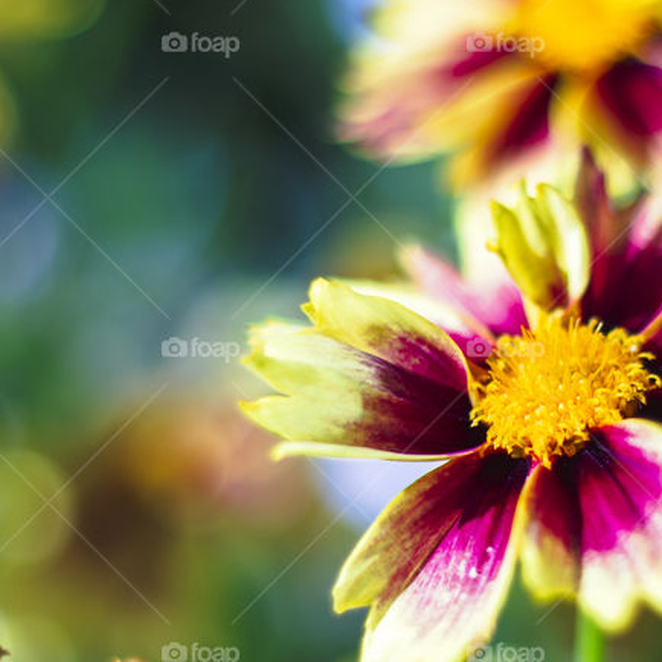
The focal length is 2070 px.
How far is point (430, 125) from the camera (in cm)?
20.0
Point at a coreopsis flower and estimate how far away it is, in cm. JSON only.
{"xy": [572, 415], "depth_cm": 16.0}
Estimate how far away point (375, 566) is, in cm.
15.2
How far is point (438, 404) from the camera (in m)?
0.166
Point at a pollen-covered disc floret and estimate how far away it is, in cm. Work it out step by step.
Pixel: (559, 388)
Edges: (472, 420), (647, 354)
Size in the image = sqrt((647 - 472)**2 + (420 - 354)**2) = 187 px
Real size ~ 1.5 cm
Depth = focal length * real size / size in the image = 2070 * 1.5 / 187 = 16.6 cm
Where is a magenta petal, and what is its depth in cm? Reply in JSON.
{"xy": [435, 566], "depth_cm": 15.5}
